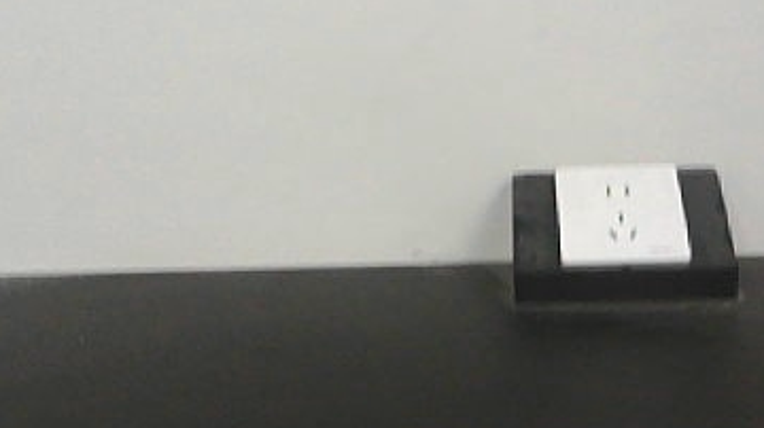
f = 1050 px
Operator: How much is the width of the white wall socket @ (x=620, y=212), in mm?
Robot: 81 mm
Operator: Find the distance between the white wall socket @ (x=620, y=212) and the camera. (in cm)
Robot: 69.2 cm
